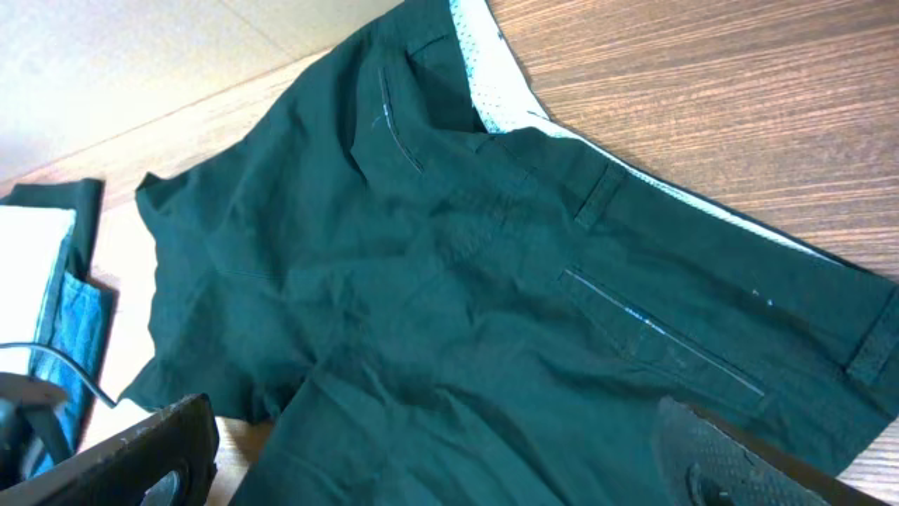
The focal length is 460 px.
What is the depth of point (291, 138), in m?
0.422
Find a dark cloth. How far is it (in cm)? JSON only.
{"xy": [447, 294], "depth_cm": 35.2}
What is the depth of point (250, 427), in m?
0.418
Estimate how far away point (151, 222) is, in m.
0.497
